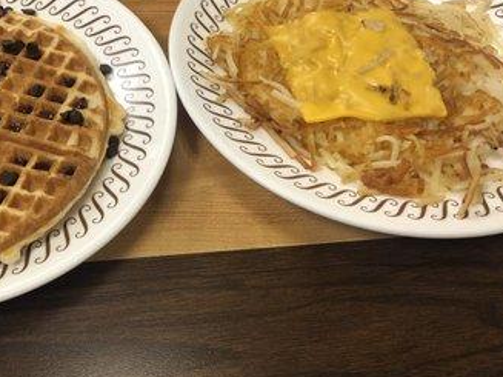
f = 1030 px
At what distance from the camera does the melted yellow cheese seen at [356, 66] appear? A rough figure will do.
I'd estimate 51 cm.

